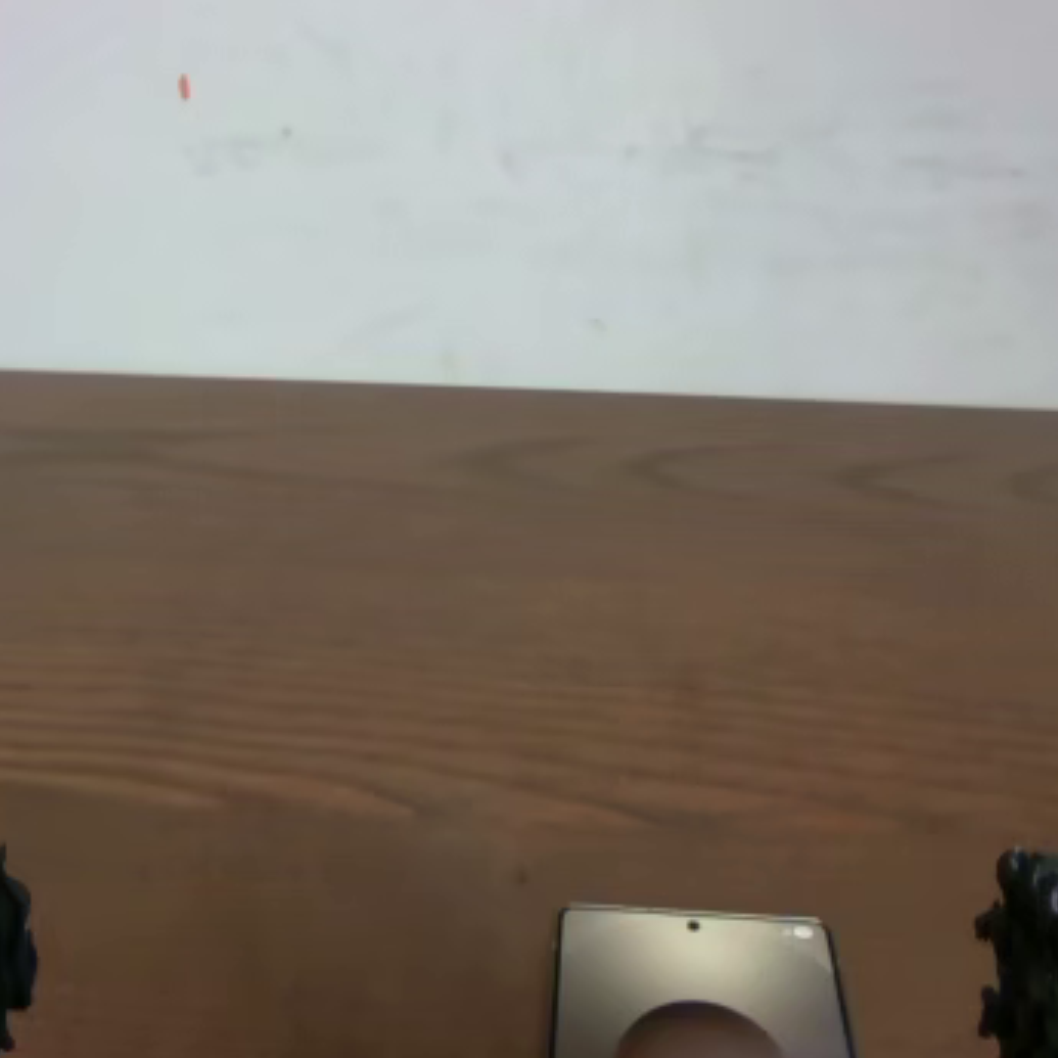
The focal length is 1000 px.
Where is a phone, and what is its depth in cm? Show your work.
Location: (700, 1013)
Opposite edges: (553, 1004), (844, 1004)
Apparent size = 844 - 553 = 291 px
Physical size ≈ 7.7 cm
Depth = focal length · physical size / apparent size = 1000 · 7.7 / 291 = 26.5 cm
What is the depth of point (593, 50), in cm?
51.4
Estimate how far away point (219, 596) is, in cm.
41.7
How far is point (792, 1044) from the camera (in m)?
0.25
